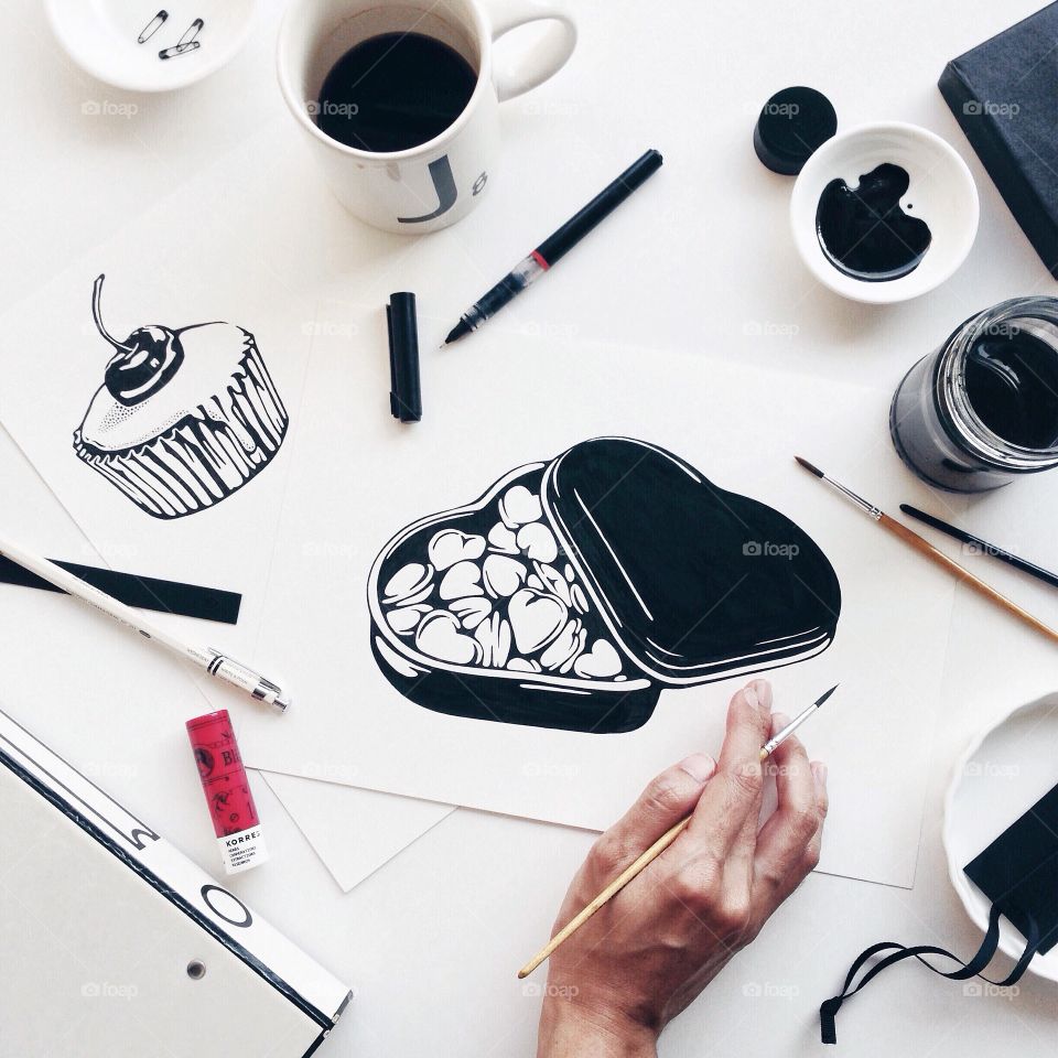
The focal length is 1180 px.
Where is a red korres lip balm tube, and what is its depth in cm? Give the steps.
Location: (227, 792)
Edges: (207, 713), (247, 870)
Span in the image = √((247 - 207)² + (870 - 713)²) = 162 px
Physical span ≈ 6.8 cm
Depth = focal length × physical span / span in the image = 1180 × 6.8 / 162 = 49.5 cm
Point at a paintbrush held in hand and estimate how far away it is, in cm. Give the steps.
Location: (657, 849)
Edges: (518, 976), (835, 686)
Span in the image = √((835 - 518)² + (976 - 686)²) = 430 px
Physical span ≈ 16.9 cm
Depth = focal length × physical span / span in the image = 1180 × 16.9 / 430 = 46.4 cm
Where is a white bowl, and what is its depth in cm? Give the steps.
Location: (925, 194)
Edges: (792, 196), (978, 212)
Span in the image = √((978 - 792)² + (212 - 196)²) = 187 px
Physical span ≈ 7.6 cm
Depth = focal length × physical span / span in the image = 1180 × 7.6 / 187 = 48.0 cm
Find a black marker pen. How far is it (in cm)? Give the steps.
Location: (557, 245)
Edges: (444, 342), (658, 154)
Span in the image = √((658 - 444)² + (342 - 154)²) = 285 px
Physical span ≈ 12.2 cm
Depth = focal length × physical span / span in the image = 1180 × 12.2 / 285 = 50.5 cm
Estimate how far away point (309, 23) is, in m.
0.442
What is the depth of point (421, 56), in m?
0.459
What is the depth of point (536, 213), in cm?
51.1
